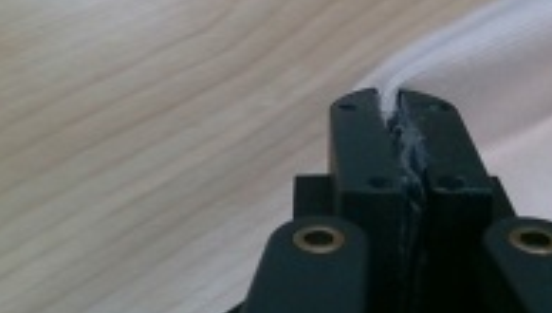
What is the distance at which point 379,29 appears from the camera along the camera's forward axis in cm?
17.8

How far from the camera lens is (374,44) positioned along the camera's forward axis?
175mm

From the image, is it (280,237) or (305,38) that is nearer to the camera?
(280,237)

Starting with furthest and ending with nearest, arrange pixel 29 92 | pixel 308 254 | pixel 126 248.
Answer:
pixel 29 92 > pixel 126 248 > pixel 308 254

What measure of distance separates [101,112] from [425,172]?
10.3 cm

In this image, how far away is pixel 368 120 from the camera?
103 mm

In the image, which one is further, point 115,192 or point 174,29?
point 174,29

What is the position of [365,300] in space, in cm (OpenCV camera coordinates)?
(1.0, 1.5, 6.5)

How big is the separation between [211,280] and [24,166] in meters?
0.06

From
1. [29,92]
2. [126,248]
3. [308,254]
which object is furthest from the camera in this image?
[29,92]

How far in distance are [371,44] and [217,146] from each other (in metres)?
0.05

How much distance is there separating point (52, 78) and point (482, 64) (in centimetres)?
11.5

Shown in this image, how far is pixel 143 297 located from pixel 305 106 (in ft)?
0.20

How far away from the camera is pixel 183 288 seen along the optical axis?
139 millimetres

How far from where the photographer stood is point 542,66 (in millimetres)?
164

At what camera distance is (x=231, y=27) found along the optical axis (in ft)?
0.59

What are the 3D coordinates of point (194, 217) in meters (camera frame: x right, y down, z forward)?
(-0.019, 0.014, 0.148)

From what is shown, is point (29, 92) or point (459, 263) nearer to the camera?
point (459, 263)

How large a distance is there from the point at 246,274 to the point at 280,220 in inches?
0.60

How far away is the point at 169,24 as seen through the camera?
0.18 metres

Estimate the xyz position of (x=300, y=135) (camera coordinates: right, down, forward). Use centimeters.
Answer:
(0.6, -0.6, 15.9)

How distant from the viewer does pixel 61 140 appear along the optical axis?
6.26 inches

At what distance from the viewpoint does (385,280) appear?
3.27 inches
